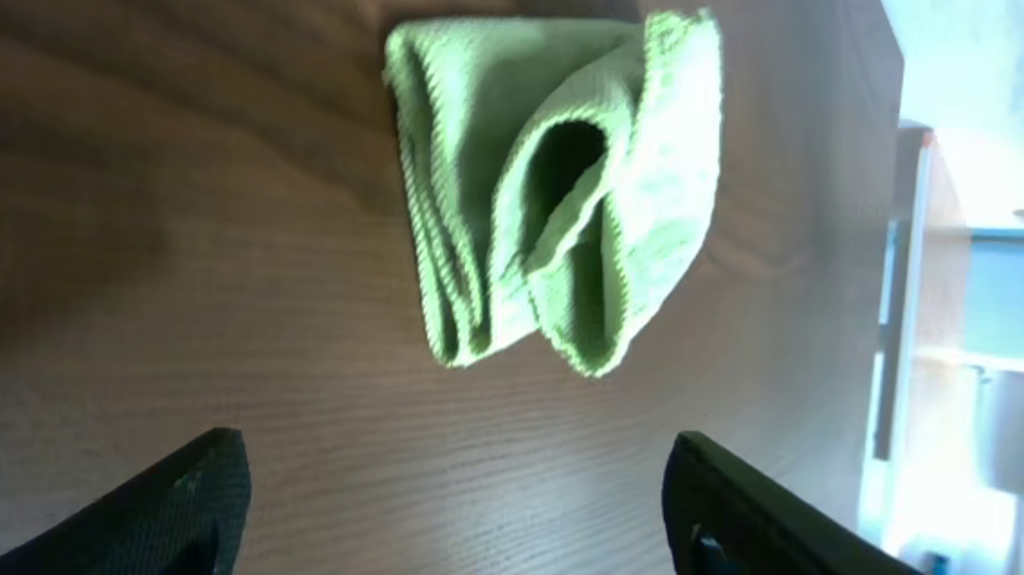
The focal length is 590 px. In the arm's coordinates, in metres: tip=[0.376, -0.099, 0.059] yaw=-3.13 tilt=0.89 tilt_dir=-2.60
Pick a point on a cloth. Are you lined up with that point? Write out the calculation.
Cloth: pixel (561, 107)
Going straight down, the gripper lands at: (233, 373)
Gap right in the image ≈ 0.061 m
Gap up in the image ≈ 0.067 m
Image right, in the arm's axes = (cos(yaw), sin(yaw)) = (cos(-3.13), sin(-3.13)) = (-1.000, -0.012)
Image up, in the arm's axes = (-sin(yaw), cos(yaw)) = (0.012, -1.000)
Move = gap right × image right + gap up × image up = 0.061 × (-1.000, -0.012) + 0.067 × (0.012, -1.000) = (-0.060, -0.068) m
New position = tip + move = (0.376, -0.099) + (-0.060, -0.068) = (0.316, -0.167) m
Distance to move = √((-0.060)² + (-0.068)²) = 0.091 m
Lined up (within 0.02 m)? 0.091 ≥ 0.02, so no
